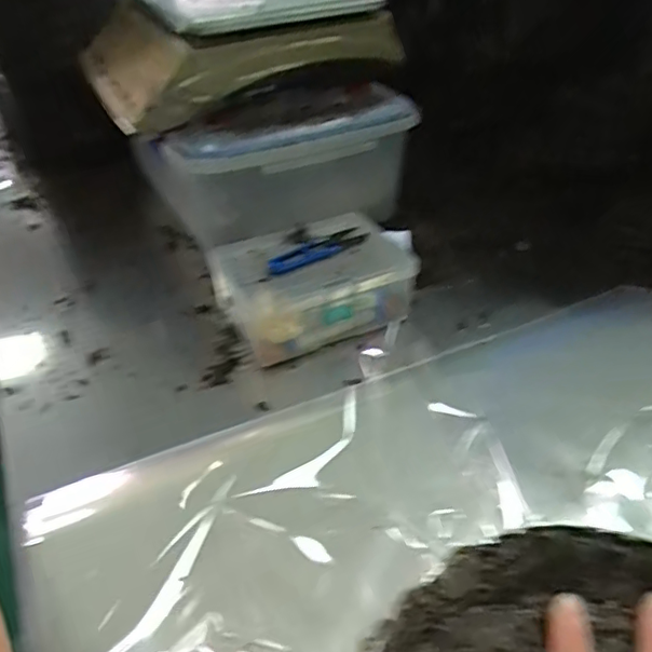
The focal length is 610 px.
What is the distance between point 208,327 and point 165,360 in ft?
0.209

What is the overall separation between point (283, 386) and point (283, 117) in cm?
29.9

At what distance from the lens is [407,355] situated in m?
0.585

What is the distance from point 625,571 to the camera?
0.301m

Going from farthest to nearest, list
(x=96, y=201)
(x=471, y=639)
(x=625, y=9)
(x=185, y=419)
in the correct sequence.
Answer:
(x=96, y=201), (x=625, y=9), (x=185, y=419), (x=471, y=639)

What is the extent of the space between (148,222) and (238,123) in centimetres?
21.2

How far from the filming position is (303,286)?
1.848 feet

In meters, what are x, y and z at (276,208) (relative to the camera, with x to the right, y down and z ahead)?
(-0.061, -0.145, 0.752)

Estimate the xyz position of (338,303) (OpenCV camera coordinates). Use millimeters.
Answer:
(12, -21, 578)

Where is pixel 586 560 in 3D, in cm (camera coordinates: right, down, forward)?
(13.0, 11.7, 30.3)

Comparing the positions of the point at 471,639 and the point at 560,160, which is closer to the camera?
the point at 471,639

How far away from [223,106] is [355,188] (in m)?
0.252

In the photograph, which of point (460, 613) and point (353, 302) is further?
point (353, 302)

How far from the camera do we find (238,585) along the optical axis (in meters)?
0.414

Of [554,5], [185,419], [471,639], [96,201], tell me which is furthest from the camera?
[96,201]

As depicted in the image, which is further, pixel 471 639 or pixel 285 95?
pixel 285 95

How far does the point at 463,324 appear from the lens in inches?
24.89

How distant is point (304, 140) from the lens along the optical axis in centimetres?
62.3

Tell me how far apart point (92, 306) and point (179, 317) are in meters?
0.105

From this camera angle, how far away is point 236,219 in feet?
2.334

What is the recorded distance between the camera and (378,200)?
843 millimetres

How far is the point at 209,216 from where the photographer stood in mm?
704

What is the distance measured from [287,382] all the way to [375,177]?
35.7 cm
